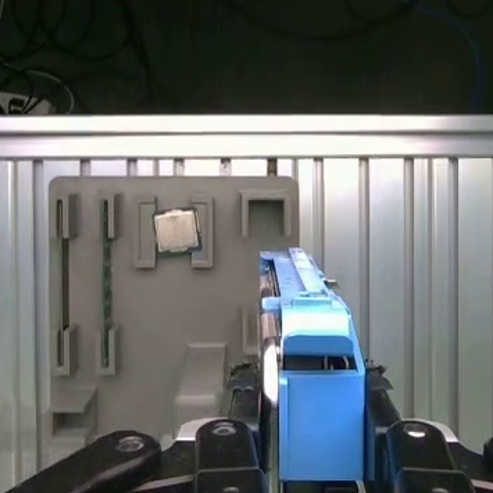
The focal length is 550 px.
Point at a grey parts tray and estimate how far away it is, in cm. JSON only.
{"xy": [153, 256], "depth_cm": 45.0}
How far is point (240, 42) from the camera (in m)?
1.275
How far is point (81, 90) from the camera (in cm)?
127.1
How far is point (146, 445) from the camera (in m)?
0.104
